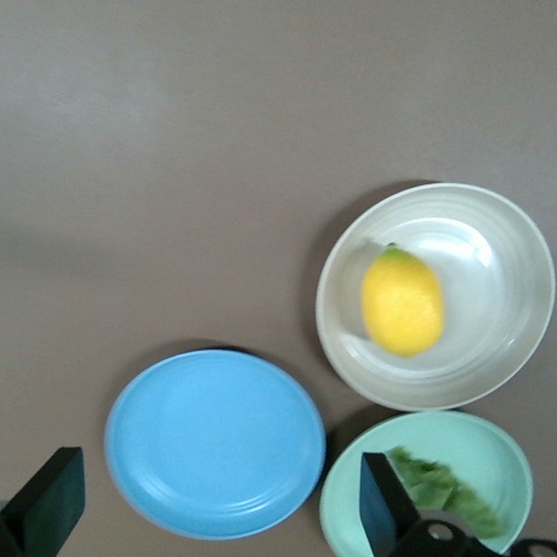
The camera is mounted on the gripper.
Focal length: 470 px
Prompt: To get to the blue plate @ column 215, row 433 in this view, which way must the mint green plate @ column 482, row 454 slide, left or right?
Response: left

Prompt: As seen in the picture, which way should the gripper move horizontally to make room between itself and the lemon @ column 403, row 316?
Response: left

Prompt: Is the blue plate @ column 215, row 433 down or up from the lemon @ column 403, row 316 as it appears in the image?
Response: down

